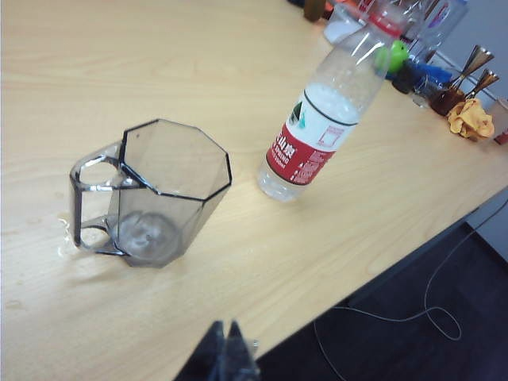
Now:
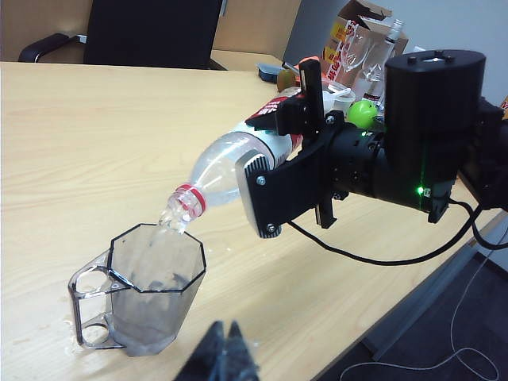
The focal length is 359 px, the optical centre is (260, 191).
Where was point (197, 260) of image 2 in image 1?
[221, 171]
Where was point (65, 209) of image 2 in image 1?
[63, 98]
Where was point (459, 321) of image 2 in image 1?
[434, 282]
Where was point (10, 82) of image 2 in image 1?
out of view
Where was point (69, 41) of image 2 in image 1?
out of view
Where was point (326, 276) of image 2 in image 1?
[340, 216]
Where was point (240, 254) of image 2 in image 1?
[254, 179]
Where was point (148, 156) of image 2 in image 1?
[159, 57]
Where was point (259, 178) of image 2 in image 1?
moved
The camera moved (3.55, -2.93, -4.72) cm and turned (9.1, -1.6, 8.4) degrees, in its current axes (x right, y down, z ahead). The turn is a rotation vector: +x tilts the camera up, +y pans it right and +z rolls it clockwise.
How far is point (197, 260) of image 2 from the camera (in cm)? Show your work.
In image 1: (221, 171)
Lens distortion: small
Without the rotation = (221, 171) rotated by (-9.1, 1.6, -8.4) degrees = (233, 233)
Parallax in x = 233 − 197 = 36 px
Pixels from centre = 233 − 260 = -27 px
Depth = (focal length × move right − pixels from centre × move ahead) ÷ parallax = (359 × 3.55 − (-27) × (-4.72)) ÷ 36 = (1274.45 − 127.44) ÷ 36 = 1147.01 ÷ 36 = 31.9 cm
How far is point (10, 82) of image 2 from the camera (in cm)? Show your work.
In image 1: out of view, so can't triangulate
Depth ≈ 68.9 cm
